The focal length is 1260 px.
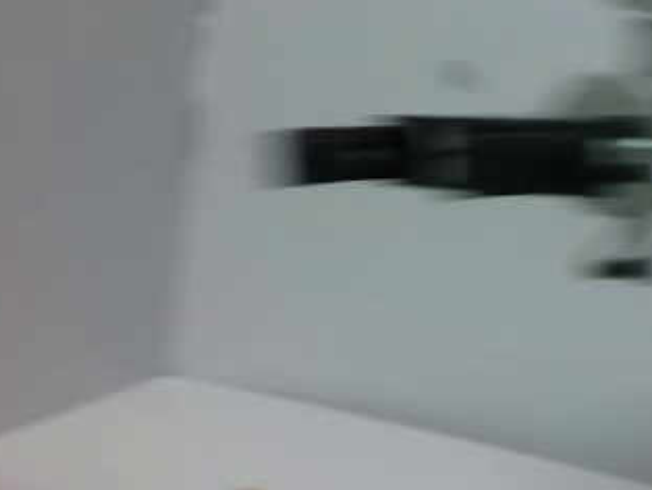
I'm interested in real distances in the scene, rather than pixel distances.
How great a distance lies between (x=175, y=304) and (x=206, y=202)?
0.080 metres

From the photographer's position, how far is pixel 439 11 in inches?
35.85

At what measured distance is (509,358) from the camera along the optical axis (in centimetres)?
91.7

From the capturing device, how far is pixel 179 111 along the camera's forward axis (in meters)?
0.918

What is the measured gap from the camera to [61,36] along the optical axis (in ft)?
2.500

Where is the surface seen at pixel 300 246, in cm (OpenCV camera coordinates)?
(-2.0, 0.1, 95.5)

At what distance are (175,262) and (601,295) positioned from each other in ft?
1.028

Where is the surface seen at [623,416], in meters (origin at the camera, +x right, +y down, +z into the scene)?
(0.211, 0.122, 0.898)

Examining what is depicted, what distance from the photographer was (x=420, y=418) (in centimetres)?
93.5

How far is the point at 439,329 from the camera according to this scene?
93.0 cm

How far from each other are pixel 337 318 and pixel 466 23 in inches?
9.41

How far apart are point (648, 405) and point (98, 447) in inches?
14.98

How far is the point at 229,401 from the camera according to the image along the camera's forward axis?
924mm

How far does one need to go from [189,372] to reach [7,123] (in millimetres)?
312

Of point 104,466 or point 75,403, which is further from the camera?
point 75,403

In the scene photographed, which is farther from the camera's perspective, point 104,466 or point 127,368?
point 127,368

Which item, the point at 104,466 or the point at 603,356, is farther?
the point at 603,356

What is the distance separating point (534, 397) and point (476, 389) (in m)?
0.042

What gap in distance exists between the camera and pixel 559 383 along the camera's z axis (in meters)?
0.908

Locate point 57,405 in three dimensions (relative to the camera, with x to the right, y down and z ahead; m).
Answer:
(-0.170, 0.102, 0.830)

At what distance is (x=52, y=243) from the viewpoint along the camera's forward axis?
794 millimetres
